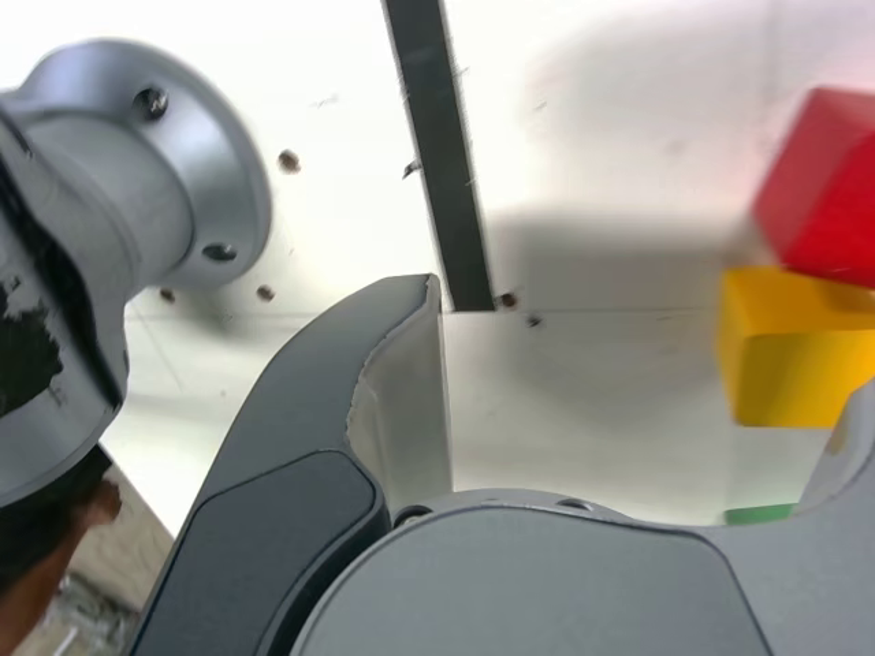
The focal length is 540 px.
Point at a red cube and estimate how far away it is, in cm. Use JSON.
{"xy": [823, 189], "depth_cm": 13.5}
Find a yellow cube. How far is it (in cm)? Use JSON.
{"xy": [797, 343], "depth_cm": 15.8}
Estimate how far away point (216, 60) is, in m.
0.190
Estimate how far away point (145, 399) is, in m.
0.329
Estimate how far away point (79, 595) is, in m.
2.465
